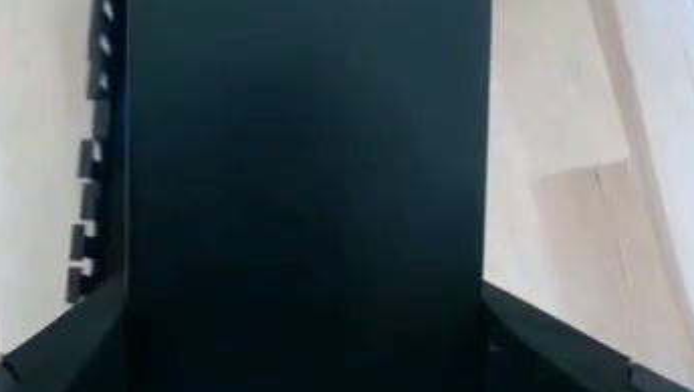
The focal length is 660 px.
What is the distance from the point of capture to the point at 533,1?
11.28 inches

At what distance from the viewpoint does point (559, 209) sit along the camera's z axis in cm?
27.4

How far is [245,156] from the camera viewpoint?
8.7 centimetres

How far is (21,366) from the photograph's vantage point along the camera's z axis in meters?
0.07

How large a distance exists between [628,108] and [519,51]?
0.05 metres

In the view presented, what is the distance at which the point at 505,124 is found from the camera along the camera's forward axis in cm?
27.7

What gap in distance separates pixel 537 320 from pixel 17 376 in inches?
2.58

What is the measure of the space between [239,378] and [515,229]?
20.0 centimetres

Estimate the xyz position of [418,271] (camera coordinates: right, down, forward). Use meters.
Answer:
(0.009, 0.010, 0.091)

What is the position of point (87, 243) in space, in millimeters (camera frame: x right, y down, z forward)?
(-102, 19, 244)

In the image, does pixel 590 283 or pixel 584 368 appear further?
pixel 590 283

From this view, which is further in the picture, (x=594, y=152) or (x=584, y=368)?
(x=594, y=152)

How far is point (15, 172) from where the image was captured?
0.811 feet

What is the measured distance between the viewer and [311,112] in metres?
0.09

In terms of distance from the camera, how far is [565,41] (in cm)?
28.5

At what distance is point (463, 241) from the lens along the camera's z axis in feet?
0.30

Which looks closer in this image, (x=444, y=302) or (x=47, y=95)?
(x=444, y=302)

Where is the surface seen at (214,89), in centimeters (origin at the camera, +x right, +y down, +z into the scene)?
(-1.8, -1.4, 8.6)

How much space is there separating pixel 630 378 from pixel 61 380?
0.201 feet

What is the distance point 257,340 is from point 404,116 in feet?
0.12
